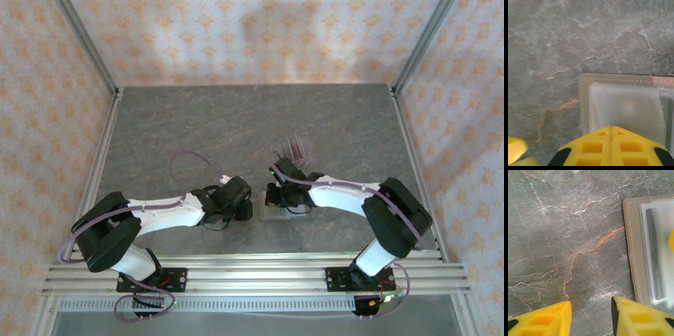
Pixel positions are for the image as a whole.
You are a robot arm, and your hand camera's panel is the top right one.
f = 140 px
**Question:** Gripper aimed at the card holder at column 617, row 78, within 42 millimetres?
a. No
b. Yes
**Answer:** b. Yes

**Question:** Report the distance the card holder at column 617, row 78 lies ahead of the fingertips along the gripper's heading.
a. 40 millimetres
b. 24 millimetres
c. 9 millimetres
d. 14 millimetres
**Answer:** b. 24 millimetres

